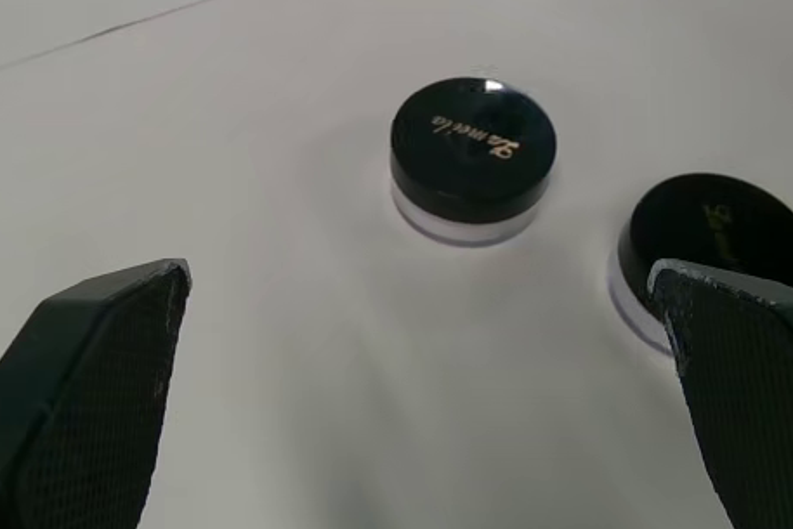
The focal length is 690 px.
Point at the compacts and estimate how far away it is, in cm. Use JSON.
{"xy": [472, 155], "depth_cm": 21.7}
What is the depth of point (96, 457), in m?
0.07
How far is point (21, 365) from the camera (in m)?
0.07
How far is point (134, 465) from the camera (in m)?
0.08
